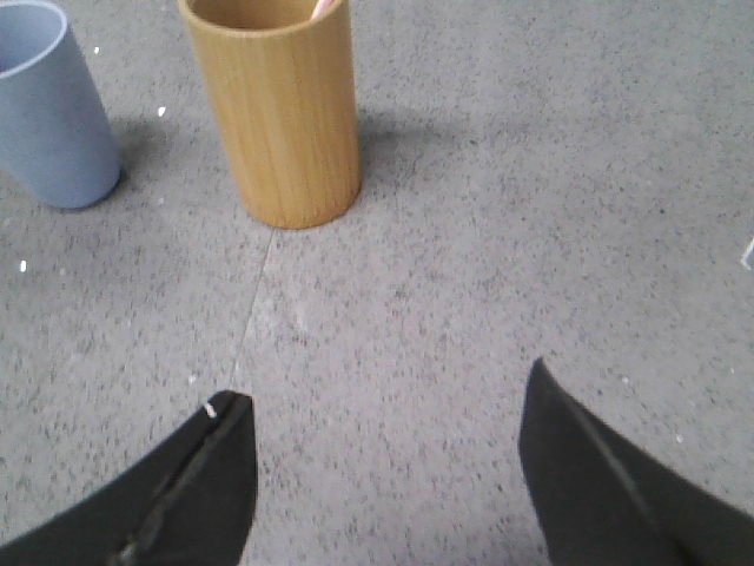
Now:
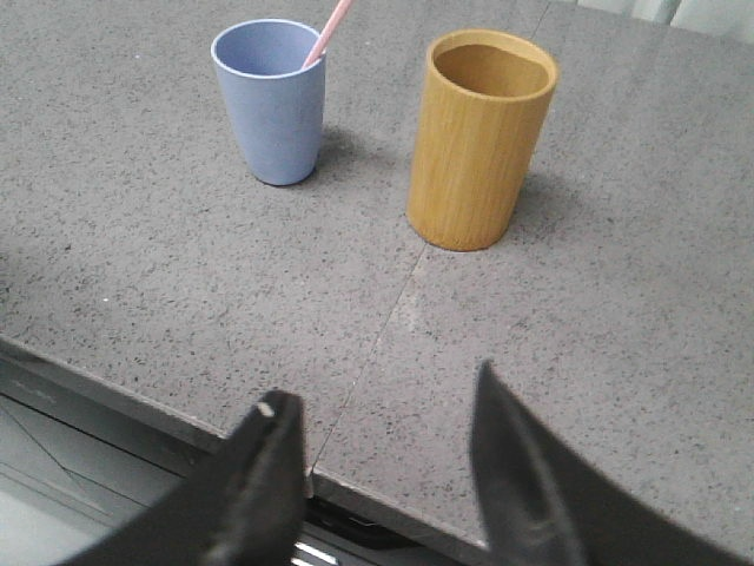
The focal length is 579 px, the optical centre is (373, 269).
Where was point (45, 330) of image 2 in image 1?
out of view
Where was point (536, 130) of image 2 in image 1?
[344, 63]
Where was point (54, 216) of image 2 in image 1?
out of view
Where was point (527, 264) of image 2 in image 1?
[393, 220]
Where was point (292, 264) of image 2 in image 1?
[113, 303]
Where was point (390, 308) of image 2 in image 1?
[244, 322]
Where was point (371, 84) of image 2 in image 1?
[173, 55]
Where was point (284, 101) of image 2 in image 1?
[28, 108]
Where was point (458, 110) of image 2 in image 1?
[235, 62]
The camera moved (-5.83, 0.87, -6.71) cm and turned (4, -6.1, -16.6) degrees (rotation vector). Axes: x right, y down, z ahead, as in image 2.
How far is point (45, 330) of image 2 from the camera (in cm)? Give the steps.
Same point in image 1: out of view, so can't triangulate
Depth ≈ 36.9 cm
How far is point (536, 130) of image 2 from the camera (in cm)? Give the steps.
Same point in image 1: (344, 63)
Lens distortion: small
Without the rotation = (344, 63) rotated by (-4, 6.1, 16.6) degrees = (458, 115)
Shift in x = 458 − 536 = -78 px
Pixels from centre = 458 − 373 = 85 px
Depth = (focal length × move right − pixels from centre × move ahead) / shift = (579 × (-5.83) − 85 × (-6.71)) / (-78) = (-3375.57 − (-570.35)) / (-78) = -2805.22 / (-78) = 36.0 cm
